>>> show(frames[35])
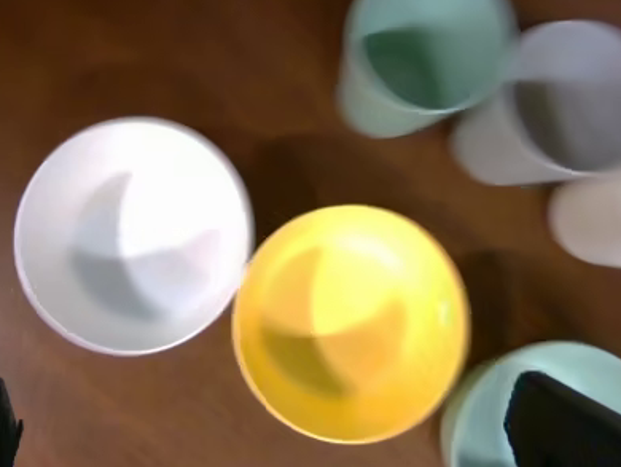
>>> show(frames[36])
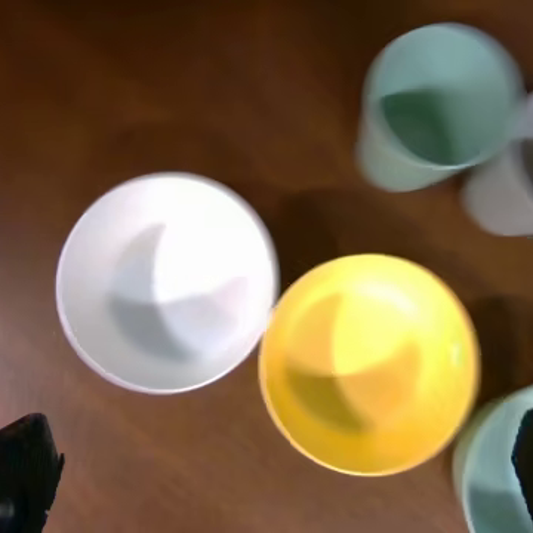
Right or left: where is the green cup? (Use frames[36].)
right
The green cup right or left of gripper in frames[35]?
right
